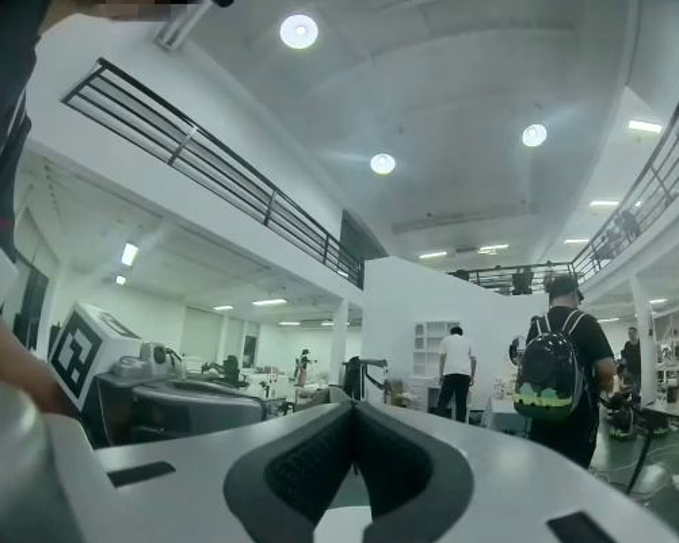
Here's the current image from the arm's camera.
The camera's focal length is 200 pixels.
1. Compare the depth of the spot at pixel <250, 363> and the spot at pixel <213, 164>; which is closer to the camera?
Closer: the spot at pixel <213, 164>
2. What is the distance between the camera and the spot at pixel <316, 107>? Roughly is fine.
It's roughly 469 centimeters from the lens.
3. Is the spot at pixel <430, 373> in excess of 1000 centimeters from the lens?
no
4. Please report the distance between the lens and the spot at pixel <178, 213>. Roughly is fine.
About 265 centimeters.
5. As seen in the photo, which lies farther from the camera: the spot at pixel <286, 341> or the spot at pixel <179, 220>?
The spot at pixel <286, 341> is further.
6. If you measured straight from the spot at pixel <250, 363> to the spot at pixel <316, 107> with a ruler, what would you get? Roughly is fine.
roughly 994 centimeters
